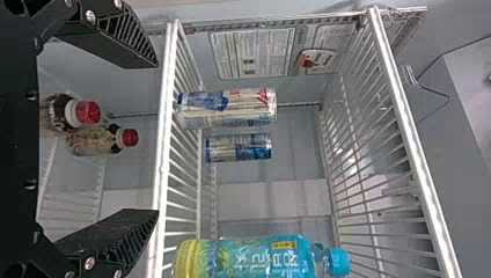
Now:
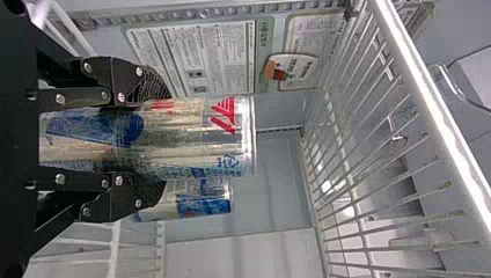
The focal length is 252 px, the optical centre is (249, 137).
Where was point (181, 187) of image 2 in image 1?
[238, 139]
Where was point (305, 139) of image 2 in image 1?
[322, 112]
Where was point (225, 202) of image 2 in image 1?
[267, 150]
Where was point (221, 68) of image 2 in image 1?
[267, 58]
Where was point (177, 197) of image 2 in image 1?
[236, 146]
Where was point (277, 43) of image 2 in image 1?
[308, 42]
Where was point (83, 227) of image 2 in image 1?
hidden
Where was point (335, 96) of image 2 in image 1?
[347, 79]
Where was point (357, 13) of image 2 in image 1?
[364, 26]
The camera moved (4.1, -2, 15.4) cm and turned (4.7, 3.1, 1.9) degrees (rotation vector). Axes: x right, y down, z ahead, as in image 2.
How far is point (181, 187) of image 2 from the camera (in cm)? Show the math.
In image 1: (238, 139)
Lens distortion: small
With the camera's turn undone = (238, 139) rotated by (-4.7, -3.1, -1.9) degrees = (225, 160)
Parallax in x = 225 - 181 = 44 px
Pixels from centre = 225 - 249 = -24 px
Depth = (focal length * move right - pixels from centre * move ahead) / parallax = (252 * 4.1 - (-24) * 15.4) / 44 = (1033.2 - (-369.6)) / 44 = 1402.8 / 44 = 31.9 cm
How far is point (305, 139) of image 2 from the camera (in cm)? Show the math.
In image 1: (322, 112)
Lens distortion: small
With the camera's turn undone = (322, 112) rotated by (-4.7, -3.1, -1.9) degrees = (307, 131)
Parallax in y = 131 - 139 = -8 px, too small to triangulate
Depth: about 49.2 cm
